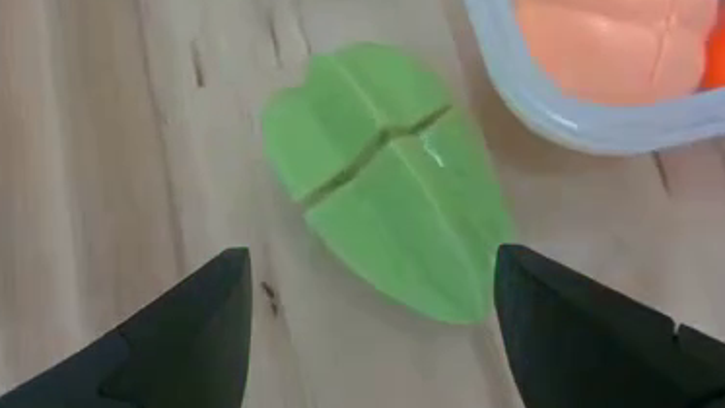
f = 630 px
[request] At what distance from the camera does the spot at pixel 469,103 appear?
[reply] 19.3 centimeters
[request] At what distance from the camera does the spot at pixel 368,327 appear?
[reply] 18.4 centimeters
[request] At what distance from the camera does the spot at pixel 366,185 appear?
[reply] 15.3 centimeters
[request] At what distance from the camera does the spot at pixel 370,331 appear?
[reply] 18.3 centimeters
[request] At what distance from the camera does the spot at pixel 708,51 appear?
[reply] 16.4 centimeters
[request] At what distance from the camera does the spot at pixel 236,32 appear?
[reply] 20.3 centimeters
